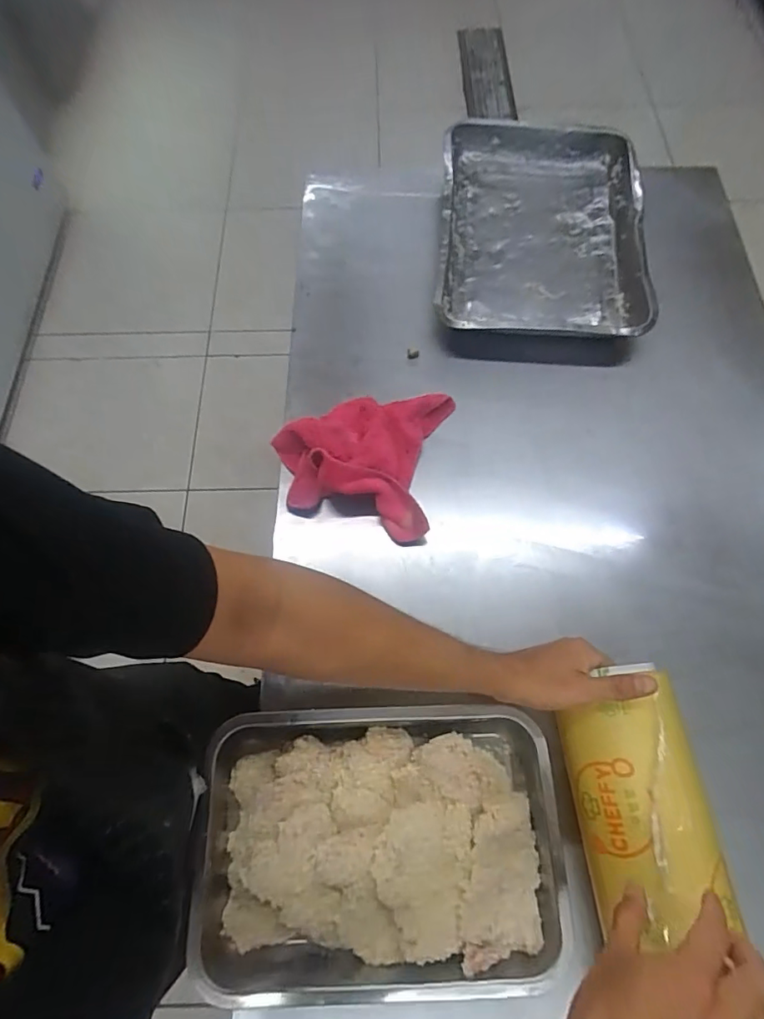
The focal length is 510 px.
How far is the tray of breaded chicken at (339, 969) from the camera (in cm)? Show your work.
Edge pixels: (200, 856), (565, 858)
Actual size ≈ 31.9 cm
Size in pixels = √((565 − 200)² + (858 − 856)²) = 365 px
Distance from the camera = focal length × actual size ÷ size in pixels = 510 × 31.9 ÷ 365 = 44.6 cm
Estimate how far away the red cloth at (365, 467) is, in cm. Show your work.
Edge pixels: (288, 510), (453, 401)
Actual size ≈ 23.3 cm
Size in pixels = √((453 − 288)² + (510 − 401)²) = 198 px
Distance from the camera = focal length × actual size ÷ size in pixels = 510 × 23.3 ÷ 198 = 60.0 cm
